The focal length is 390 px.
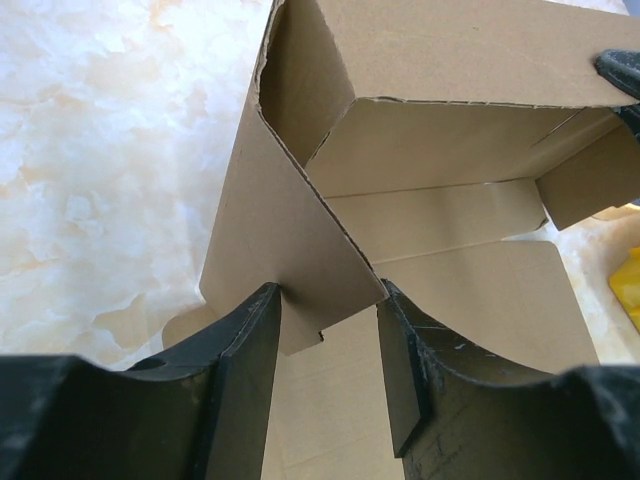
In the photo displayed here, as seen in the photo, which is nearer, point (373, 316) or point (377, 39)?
point (377, 39)

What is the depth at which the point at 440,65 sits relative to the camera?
12.7cm

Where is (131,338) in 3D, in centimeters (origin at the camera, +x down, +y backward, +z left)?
(5.8, -23.1, 11.5)

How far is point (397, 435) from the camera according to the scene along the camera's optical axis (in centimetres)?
10.2

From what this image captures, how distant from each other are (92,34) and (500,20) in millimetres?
274

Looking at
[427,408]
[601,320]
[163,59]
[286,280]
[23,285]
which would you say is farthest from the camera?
[601,320]

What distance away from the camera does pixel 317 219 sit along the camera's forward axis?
11.9 centimetres

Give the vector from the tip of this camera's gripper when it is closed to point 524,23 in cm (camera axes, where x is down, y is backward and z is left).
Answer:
(-11.0, -1.2, -8.2)

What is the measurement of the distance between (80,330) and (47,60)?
0.600ft

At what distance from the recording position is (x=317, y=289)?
0.136 m

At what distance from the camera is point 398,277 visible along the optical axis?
31.5cm

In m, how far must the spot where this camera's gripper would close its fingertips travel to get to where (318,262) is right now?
0.024

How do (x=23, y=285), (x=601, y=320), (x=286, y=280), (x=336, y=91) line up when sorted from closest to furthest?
(x=336, y=91)
(x=286, y=280)
(x=23, y=285)
(x=601, y=320)

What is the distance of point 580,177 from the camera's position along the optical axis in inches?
14.12

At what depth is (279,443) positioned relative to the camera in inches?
9.62

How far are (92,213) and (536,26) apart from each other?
0.259 meters

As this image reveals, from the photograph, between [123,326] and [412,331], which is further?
[123,326]

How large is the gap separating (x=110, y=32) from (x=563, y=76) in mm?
296

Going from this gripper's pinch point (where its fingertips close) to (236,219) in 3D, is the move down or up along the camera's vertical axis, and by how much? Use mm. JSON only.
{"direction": "up", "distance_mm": 28}

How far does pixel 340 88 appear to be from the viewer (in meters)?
0.111

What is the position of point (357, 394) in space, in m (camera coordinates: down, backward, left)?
(0.108, -0.273, -0.023)

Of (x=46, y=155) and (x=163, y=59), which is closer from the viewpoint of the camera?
(x=46, y=155)

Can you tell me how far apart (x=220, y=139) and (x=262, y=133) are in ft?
0.624

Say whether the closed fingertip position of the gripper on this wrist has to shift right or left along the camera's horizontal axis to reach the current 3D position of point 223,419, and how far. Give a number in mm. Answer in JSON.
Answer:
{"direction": "left", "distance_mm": 19}

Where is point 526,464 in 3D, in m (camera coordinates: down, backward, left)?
(0.025, -0.042, -0.022)

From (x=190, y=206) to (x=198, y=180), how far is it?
0.068 ft

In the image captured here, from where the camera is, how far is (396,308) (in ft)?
0.366
